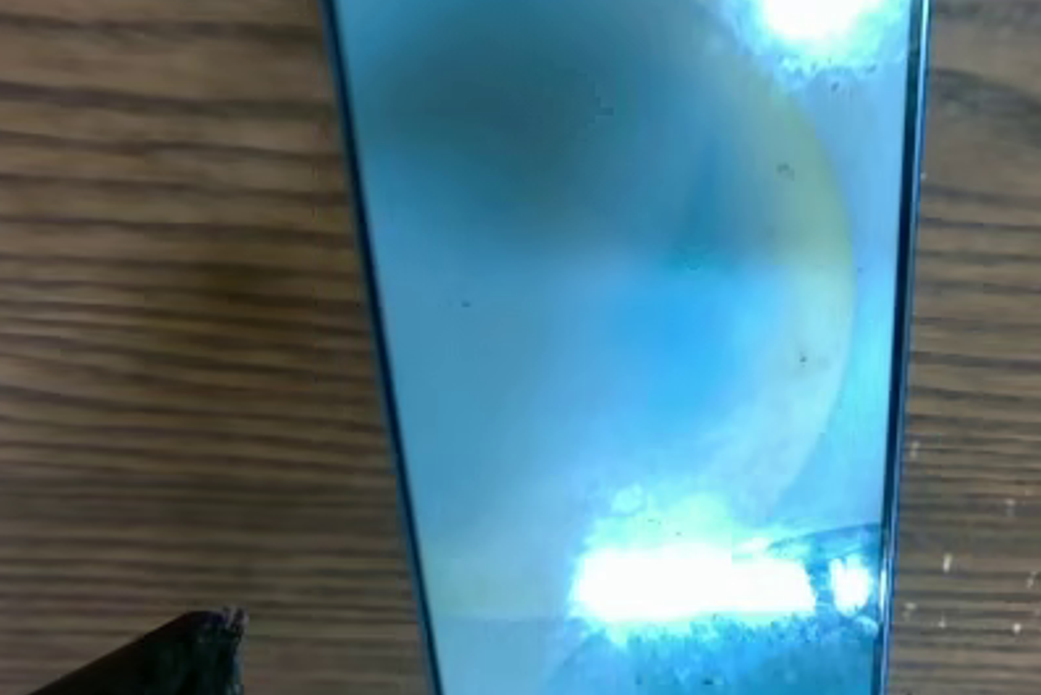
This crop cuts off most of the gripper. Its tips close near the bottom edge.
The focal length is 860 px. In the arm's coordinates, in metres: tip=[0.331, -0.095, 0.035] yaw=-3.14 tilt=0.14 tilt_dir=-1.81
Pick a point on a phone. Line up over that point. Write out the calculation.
Phone: pixel (628, 499)
Spot straight below the gripper: (636, 507)
Offset right in the picture ≈ -0.001 m
Offset up in the picture ≈ 0.002 m
Picture right, in the arm's axes = (cos(yaw), sin(yaw)) = (cos(-3.14), sin(-3.14)) = (-1.000, -0.002)
Picture up, in the arm's axes = (-sin(yaw), cos(yaw)) = (0.002, -1.000)
Move = offset right × picture right + offset up × picture up = -0.001 × (-1.000, -0.002) + 0.002 × (0.002, -1.000) = (0.001, -0.002) m
New position = tip + move = (0.331, -0.095) + (0.001, -0.002) = (0.332, -0.097) m
Length of the move = √(0.001² + (-0.002)²) = 0.002 m
Lined up before the move (within 0.02 m)? 0.002 < 0.02, so yes
